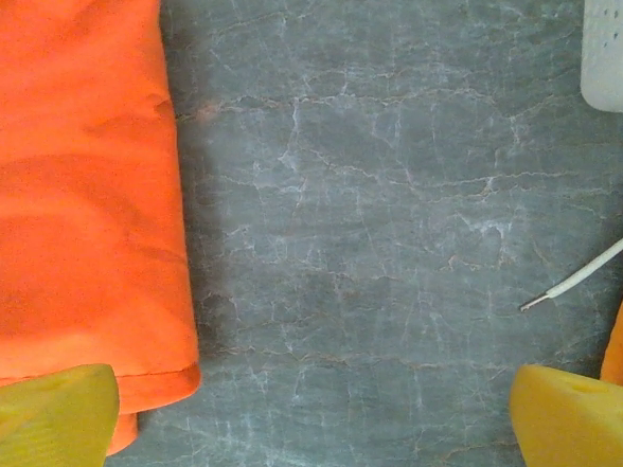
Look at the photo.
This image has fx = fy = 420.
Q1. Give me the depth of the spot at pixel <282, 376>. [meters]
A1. 0.270 m

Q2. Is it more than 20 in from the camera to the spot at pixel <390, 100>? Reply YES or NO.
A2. NO

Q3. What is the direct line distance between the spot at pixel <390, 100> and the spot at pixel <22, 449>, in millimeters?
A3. 265 mm

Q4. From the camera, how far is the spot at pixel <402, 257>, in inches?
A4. 10.7 in

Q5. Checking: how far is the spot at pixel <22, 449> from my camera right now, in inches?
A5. 2.6 in

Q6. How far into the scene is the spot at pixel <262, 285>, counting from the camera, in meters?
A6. 0.274 m

